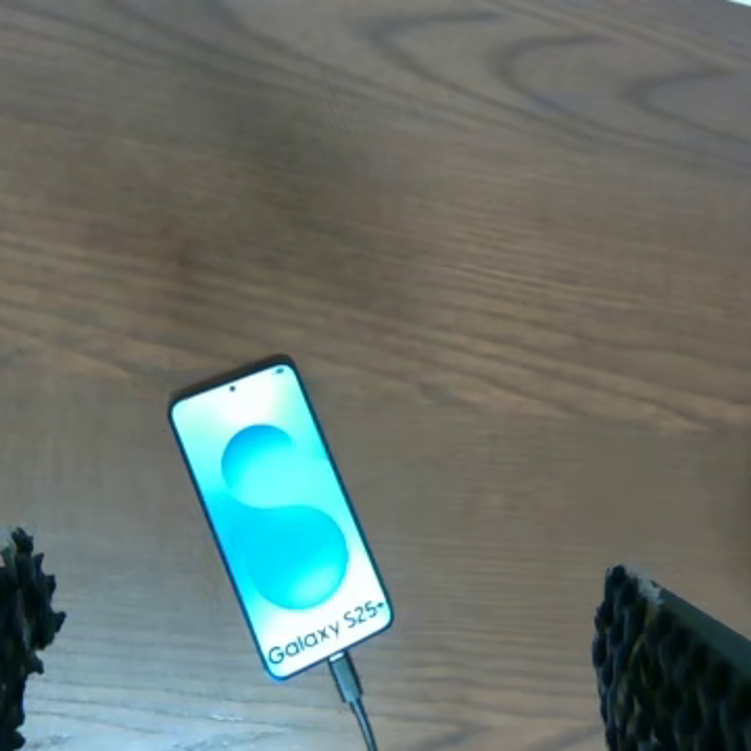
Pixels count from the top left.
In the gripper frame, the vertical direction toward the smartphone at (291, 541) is down.
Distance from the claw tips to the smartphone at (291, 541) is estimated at 27.6 centimetres.
